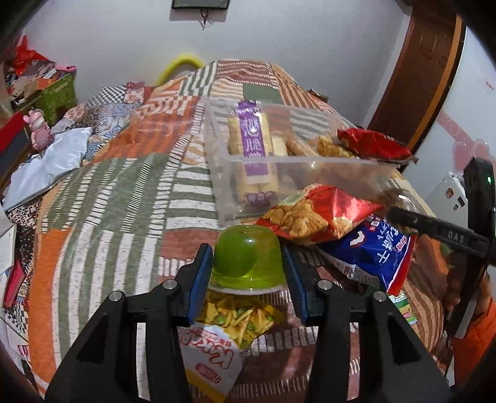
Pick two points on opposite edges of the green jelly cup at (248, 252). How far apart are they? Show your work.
Real span: about 4.0 cm
Opposite edges: (247, 290), (250, 224)
Apparent span = sqrt((250 - 247)^2 + (290 - 224)^2) = 66 px
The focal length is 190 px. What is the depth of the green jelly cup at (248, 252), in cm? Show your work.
Depth = focal length * real span / apparent span = 190 * 4.0 / 66 = 11.5 cm
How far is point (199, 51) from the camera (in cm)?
108.3
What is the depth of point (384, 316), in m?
0.05
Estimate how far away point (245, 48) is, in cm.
114.7
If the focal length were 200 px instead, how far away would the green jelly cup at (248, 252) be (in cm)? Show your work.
Depth = focal length * real span / apparent span = 200 * 4.0 / 66 = 12.1 cm
